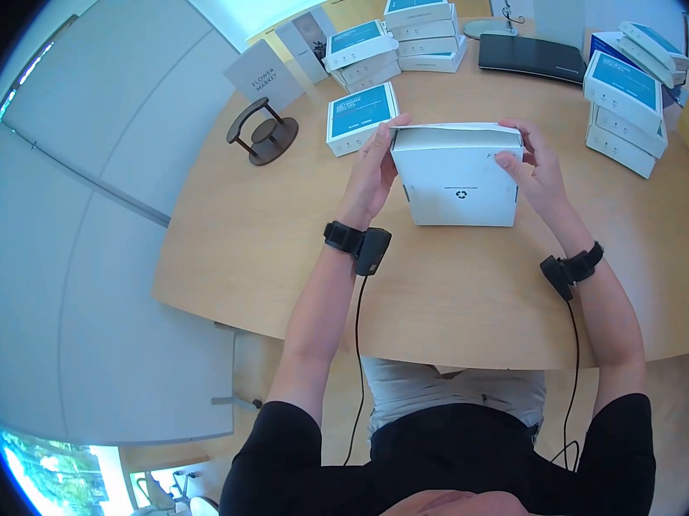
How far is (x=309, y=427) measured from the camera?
0.292 meters

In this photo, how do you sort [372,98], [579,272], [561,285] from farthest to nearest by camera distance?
[372,98] > [561,285] > [579,272]

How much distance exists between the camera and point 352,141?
567 millimetres

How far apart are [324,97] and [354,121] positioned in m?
0.292

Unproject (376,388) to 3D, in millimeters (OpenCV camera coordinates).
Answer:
(77, 327, 609)

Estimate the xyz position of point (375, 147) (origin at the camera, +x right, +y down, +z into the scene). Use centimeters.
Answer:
(3.9, -14.4, 32.5)

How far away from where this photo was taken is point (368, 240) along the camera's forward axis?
366mm

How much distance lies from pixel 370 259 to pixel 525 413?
478 millimetres

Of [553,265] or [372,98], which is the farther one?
[372,98]

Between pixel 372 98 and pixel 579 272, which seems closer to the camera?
pixel 579 272

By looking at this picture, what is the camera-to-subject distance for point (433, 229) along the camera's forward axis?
0.444 m

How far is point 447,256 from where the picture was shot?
41.8cm

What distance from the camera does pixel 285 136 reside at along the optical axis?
29.05 inches

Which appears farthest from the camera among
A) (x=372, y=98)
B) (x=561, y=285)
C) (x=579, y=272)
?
(x=372, y=98)

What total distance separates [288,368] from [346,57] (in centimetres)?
71.8

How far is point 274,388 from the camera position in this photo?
33.5cm

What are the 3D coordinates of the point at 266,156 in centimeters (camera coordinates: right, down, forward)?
(-24.0, -30.7, 74.8)

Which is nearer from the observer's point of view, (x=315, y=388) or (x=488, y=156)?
(x=488, y=156)

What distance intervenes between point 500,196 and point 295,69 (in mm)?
768

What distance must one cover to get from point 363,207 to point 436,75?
541 millimetres

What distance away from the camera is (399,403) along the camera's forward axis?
22.44 inches

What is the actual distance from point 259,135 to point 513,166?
0.703 metres

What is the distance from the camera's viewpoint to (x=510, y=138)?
0.845 ft
